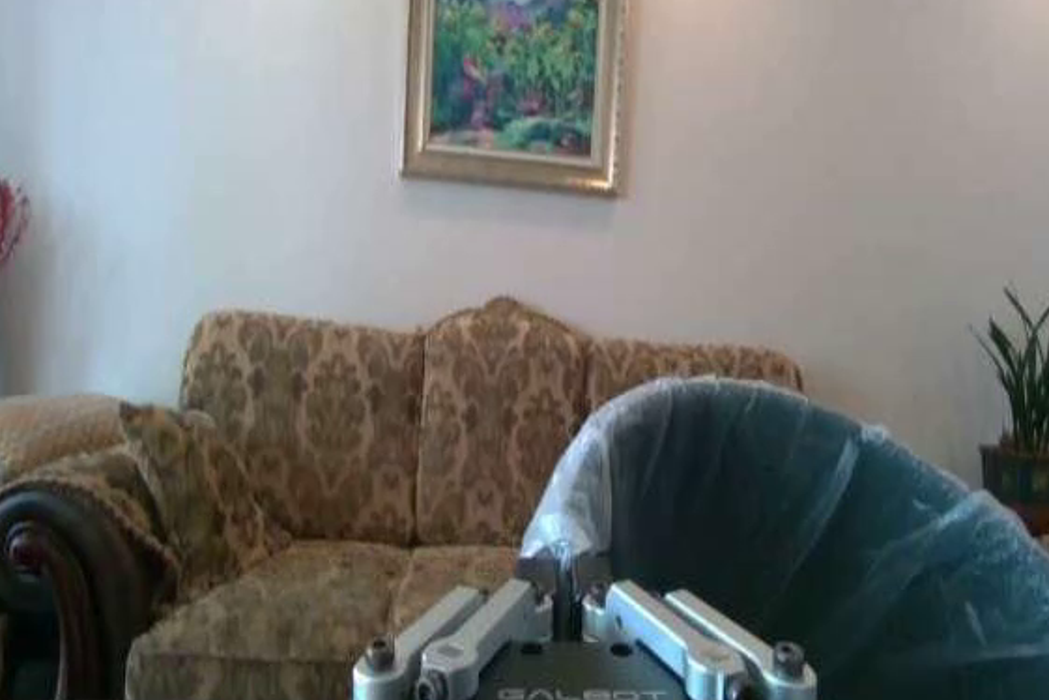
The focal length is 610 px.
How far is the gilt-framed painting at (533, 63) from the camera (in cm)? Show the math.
True size ≈ 78.2 cm
Endpoints: (408, 58), (621, 67)
Apparent size = √((621 - 408)² + (67 - 58)²) = 213 px
Depth = focal length · true size / apparent size = 610 · 78.2 / 213 = 224.0 cm
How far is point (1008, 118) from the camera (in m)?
2.475
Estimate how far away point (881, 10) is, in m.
2.390
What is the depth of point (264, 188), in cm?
217.5
